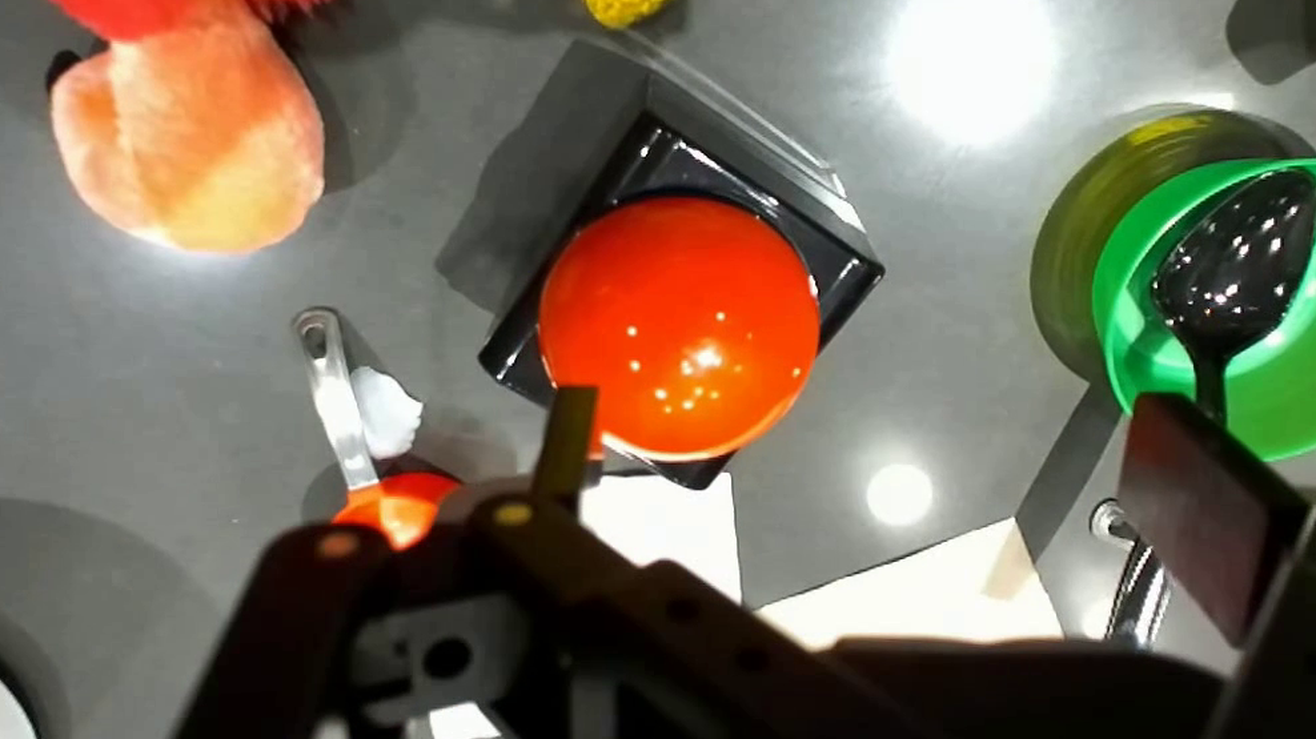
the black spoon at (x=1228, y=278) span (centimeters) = 7.7
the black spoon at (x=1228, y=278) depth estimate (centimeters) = 37.3
